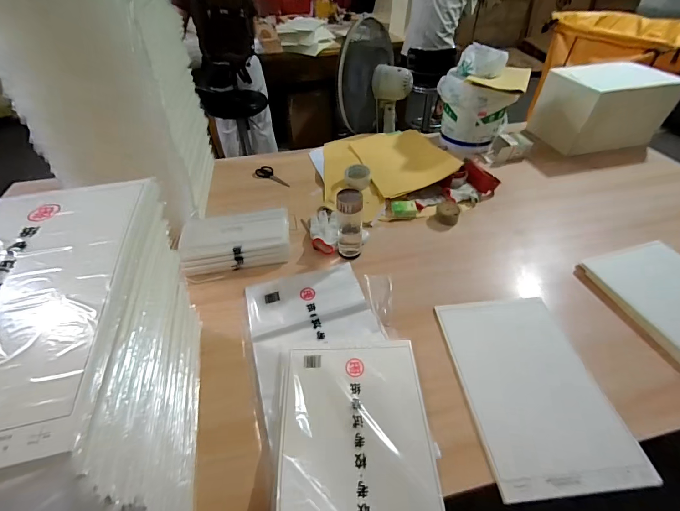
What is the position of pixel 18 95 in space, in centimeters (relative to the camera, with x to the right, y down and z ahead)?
(-66.9, -33.2, 67.3)

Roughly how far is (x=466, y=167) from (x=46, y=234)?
43.14 inches

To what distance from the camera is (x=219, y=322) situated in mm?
757

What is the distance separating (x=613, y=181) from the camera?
118.9 centimetres

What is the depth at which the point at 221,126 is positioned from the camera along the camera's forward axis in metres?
2.336

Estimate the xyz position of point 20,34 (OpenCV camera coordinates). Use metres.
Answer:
(-0.614, -0.424, 0.622)

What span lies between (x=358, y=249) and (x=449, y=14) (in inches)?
78.97

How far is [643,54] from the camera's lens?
1.527 meters

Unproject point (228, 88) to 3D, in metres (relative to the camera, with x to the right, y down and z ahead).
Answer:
(-0.718, -1.072, 2.079)

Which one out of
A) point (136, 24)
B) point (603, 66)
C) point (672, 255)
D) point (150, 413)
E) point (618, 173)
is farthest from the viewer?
point (603, 66)

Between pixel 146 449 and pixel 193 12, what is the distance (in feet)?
7.106

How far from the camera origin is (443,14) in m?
2.061

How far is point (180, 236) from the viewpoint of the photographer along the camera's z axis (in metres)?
0.894

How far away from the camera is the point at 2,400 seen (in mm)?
258

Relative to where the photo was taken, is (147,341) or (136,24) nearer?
(147,341)

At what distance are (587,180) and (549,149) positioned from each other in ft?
0.584

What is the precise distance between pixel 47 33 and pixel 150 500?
0.861 m

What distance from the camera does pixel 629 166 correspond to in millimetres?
1182

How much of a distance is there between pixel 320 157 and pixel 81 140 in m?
0.742

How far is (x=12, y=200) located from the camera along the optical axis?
0.452 meters

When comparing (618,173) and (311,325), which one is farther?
(618,173)

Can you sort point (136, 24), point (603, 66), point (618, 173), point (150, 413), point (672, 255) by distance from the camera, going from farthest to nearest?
point (603, 66) > point (618, 173) > point (672, 255) > point (136, 24) > point (150, 413)

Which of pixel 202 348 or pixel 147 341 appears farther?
pixel 202 348
